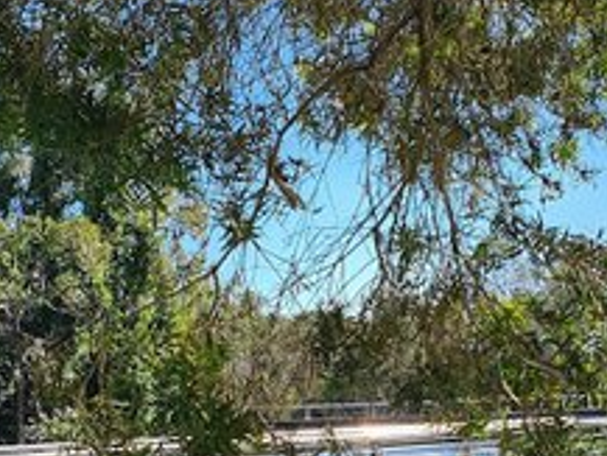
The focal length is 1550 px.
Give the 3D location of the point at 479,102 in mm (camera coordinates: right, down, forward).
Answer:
(589, -420, 5173)

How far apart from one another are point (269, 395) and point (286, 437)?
19 centimetres

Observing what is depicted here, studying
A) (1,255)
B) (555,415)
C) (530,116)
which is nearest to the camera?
(555,415)

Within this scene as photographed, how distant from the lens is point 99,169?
14.7 feet

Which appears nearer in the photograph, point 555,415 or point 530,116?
point 555,415

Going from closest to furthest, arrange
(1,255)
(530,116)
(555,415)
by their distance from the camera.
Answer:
(555,415) → (530,116) → (1,255)

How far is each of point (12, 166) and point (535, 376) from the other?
88.5 feet

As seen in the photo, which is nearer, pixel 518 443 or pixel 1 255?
pixel 518 443

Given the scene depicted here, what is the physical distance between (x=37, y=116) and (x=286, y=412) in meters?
1.11

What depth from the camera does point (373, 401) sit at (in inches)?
197

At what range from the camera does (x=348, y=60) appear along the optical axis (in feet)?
16.9

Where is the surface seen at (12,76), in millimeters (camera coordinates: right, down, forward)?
(-831, -432, 4503)

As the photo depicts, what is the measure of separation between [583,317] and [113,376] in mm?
1351

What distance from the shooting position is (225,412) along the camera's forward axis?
4.13 meters

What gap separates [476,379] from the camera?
441 cm

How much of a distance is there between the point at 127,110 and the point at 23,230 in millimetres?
28265

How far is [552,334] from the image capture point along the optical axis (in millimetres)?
4422

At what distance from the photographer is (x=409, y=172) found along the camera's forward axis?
182 inches

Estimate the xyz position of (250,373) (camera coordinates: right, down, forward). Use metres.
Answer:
(-0.16, 0.43, 4.57)

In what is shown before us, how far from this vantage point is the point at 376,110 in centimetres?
496

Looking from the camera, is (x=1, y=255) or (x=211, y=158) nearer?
(x=211, y=158)

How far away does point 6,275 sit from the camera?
33215 mm

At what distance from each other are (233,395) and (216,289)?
351mm
